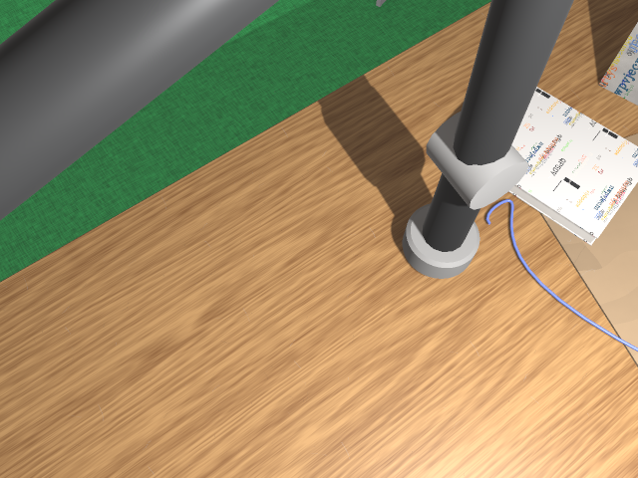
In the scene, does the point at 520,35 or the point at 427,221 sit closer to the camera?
the point at 520,35

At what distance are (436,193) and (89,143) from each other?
1.335 feet

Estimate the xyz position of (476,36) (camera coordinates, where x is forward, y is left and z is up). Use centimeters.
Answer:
(82.1, -20.6, 26.6)

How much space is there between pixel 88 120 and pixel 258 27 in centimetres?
183.9

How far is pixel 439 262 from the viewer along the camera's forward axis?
2.069 feet

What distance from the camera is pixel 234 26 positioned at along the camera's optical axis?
21.7 cm

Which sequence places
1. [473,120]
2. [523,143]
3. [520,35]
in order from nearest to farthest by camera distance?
[520,35] < [473,120] < [523,143]

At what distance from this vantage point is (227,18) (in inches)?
8.29

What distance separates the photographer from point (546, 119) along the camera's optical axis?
735 mm

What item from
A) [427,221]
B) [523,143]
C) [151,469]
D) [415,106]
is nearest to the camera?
[151,469]

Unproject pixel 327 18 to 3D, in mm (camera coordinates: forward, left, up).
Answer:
(1965, -27, 693)

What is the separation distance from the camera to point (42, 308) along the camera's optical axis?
24.95 inches

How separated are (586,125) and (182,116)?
4.184 feet

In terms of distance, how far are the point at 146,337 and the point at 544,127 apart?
1.647ft

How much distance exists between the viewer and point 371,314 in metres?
0.640

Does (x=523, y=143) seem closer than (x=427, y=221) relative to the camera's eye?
No

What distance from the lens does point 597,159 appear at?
0.710 metres

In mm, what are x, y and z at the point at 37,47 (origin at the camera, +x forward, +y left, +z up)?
(200, 90, 61)

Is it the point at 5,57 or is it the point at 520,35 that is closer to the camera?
the point at 5,57

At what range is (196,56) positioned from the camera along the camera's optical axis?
0.217m

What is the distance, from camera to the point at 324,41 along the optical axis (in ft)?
6.301

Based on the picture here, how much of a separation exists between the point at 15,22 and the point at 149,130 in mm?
609

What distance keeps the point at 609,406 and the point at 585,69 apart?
43.1cm
